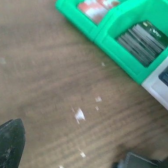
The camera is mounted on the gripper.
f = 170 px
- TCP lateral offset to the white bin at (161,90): 9.7 cm to the right
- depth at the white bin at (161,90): 29.1 cm
